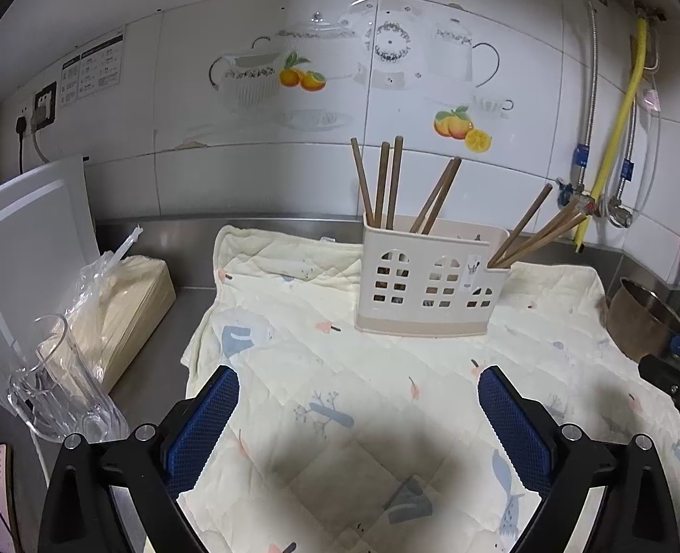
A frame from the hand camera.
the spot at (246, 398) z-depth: 0.277 m
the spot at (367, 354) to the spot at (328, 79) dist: 0.368 m
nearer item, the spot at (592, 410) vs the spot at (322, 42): the spot at (592, 410)
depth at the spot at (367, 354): 0.349 m
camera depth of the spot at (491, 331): 0.395 m
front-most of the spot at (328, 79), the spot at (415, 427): the spot at (415, 427)
